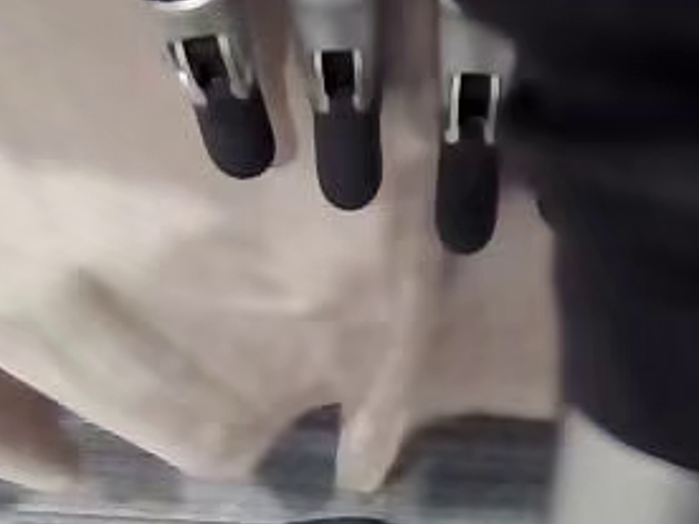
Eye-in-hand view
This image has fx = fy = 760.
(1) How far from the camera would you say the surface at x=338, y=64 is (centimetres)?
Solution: 13.7 cm.
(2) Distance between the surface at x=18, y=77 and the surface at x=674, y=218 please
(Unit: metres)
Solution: 0.129 m.
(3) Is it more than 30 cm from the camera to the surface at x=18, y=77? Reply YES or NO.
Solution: NO.
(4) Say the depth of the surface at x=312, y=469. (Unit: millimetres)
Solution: 586 mm.
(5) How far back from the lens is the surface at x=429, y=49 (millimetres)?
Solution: 141 mm.
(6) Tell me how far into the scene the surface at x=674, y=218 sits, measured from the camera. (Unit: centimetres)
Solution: 5.9 cm.
